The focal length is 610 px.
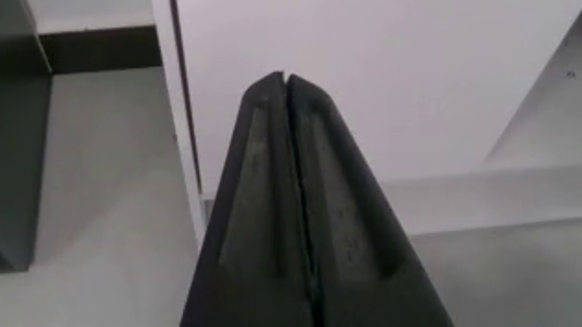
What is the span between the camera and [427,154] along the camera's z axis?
463 millimetres

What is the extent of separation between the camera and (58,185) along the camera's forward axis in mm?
602

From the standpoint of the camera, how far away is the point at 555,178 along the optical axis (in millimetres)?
615

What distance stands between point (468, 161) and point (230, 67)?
23.1 centimetres

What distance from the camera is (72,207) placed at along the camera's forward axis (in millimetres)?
591

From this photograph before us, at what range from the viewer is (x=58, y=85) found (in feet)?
2.174

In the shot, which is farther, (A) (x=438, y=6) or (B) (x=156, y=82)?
(B) (x=156, y=82)

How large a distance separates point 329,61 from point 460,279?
324mm

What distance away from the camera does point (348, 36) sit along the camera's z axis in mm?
333

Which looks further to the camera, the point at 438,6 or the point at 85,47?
the point at 85,47

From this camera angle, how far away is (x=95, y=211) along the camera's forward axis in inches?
23.25

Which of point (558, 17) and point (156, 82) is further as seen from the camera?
point (156, 82)

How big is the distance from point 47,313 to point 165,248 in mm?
120

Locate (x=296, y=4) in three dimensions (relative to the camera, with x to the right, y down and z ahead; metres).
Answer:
(0.002, -0.081, 0.307)

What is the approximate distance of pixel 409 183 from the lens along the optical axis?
1.961 feet

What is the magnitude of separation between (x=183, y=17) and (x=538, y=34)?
0.205 m

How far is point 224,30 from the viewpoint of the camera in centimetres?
31.4

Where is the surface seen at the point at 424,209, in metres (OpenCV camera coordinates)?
(0.124, 0.043, 0.595)

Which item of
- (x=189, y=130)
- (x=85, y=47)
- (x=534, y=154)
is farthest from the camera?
(x=85, y=47)

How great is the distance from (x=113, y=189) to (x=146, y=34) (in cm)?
17.2

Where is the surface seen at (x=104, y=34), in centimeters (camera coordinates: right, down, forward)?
(-20.1, -13.8, 62.8)

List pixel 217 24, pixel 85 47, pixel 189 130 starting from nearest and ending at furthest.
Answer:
1. pixel 217 24
2. pixel 189 130
3. pixel 85 47

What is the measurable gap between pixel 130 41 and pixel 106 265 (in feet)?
0.793
